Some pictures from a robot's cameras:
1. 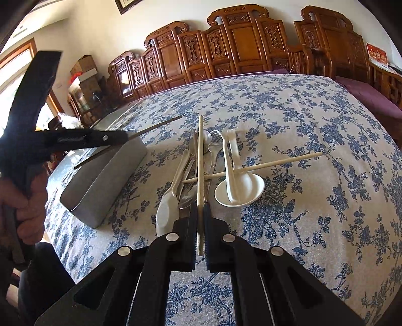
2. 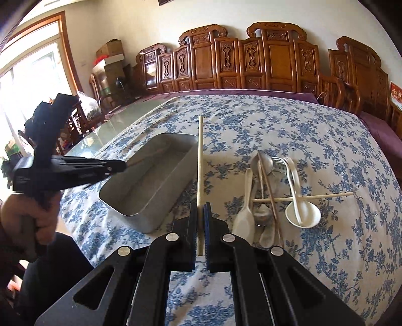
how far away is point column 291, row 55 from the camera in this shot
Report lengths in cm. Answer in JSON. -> {"result_cm": 82.4}
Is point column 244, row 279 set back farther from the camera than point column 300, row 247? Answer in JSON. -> {"result": false}
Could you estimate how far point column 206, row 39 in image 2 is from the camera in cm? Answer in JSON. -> {"result_cm": 107.8}
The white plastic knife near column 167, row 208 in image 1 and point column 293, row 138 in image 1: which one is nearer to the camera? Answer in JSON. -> {"result": "white plastic knife near column 167, row 208 in image 1"}
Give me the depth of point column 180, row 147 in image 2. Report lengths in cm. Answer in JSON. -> {"result_cm": 35.9}
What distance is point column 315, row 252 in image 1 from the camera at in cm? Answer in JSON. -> {"result_cm": 9.9}
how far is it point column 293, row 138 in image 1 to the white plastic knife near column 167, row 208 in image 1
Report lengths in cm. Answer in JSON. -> {"result_cm": 21.6}
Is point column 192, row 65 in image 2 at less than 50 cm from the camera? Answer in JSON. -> {"result": false}
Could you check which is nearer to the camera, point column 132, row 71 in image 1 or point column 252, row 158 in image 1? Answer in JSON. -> {"result": "point column 252, row 158 in image 1"}
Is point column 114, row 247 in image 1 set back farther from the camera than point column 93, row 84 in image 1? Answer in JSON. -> {"result": false}
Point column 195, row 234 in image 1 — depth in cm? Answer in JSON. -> {"result_cm": 8.6}
